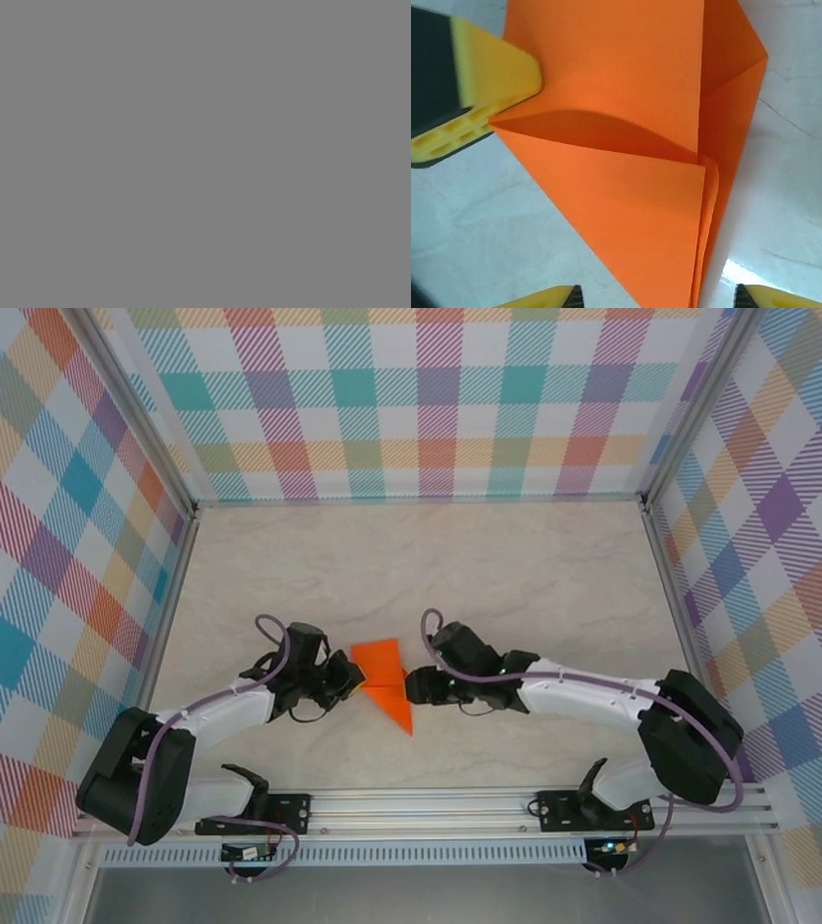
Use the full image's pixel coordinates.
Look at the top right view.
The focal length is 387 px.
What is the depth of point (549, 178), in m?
0.16
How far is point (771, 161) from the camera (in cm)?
15.7
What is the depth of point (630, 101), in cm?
15.3
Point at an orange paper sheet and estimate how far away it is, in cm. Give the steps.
Position in the image: (628, 119)
Edge pixels: (498, 114), (744, 143)
Span in the image = √((744 − 498)² + (143 − 114)²) = 248 px
Physical span ≈ 10.6 cm
Distance from the camera = focal length × physical span ÷ span in the image = 387 × 10.6 ÷ 248 = 16.5 cm
